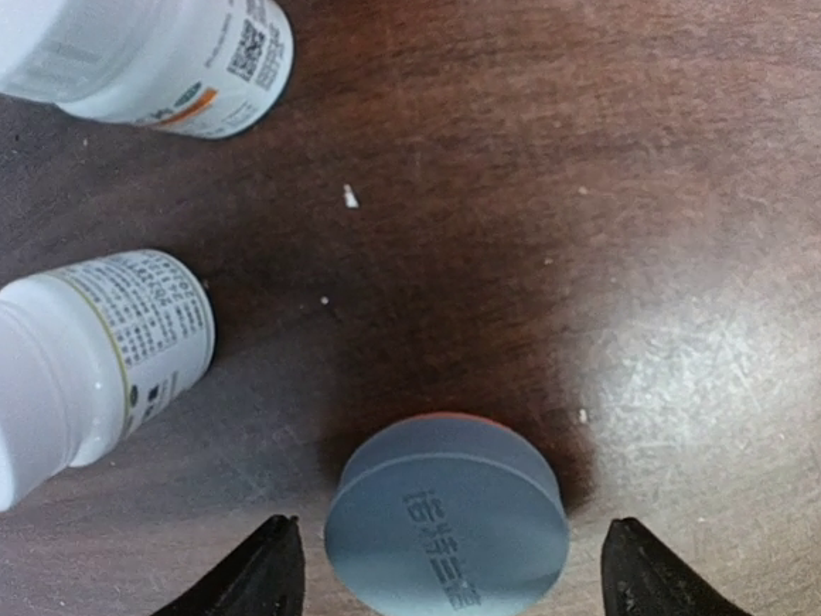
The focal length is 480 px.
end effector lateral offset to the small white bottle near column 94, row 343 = 5.5 centimetres to the left
